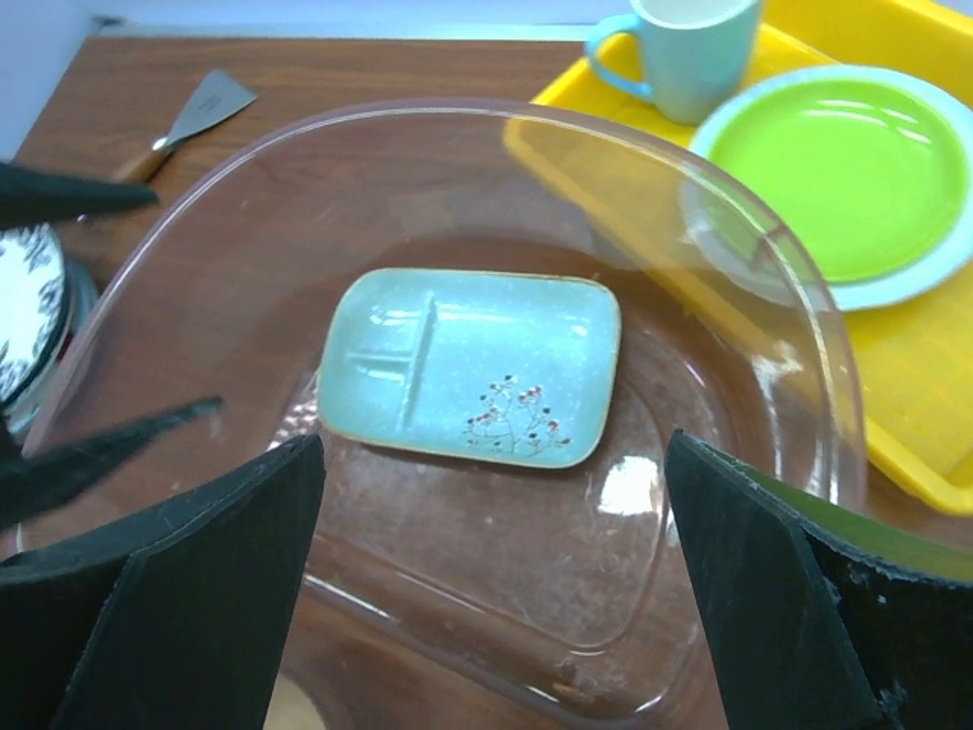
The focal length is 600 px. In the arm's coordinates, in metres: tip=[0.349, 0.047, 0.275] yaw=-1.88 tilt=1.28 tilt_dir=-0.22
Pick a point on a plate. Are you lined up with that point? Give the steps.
Plate: at (484, 365)
Spot straight below the gripper: (615, 551)
Gap right in the image ≈ -0.083 m
Gap up in the image ≈ 0.131 m
Image right, in the arm's axes = (cos(yaw), sin(yaw)) = (cos(-1.88), sin(-1.88)) = (-0.304, -0.953)
Image up, in the arm's axes = (-sin(yaw), cos(yaw)) = (0.953, -0.304)
Move = gap right × image right + gap up × image up = -0.083 × (-0.304, -0.953) + 0.131 × (0.953, -0.304) = (0.150, 0.039) m
Target = tip + move = (0.349, 0.047) + (0.150, 0.039) = (0.499, 0.086) m
Length of the move = √(0.150² + 0.039²) = 0.155 m
Lined up (within 0.02 m)? 0.155 ≥ 0.02, so no
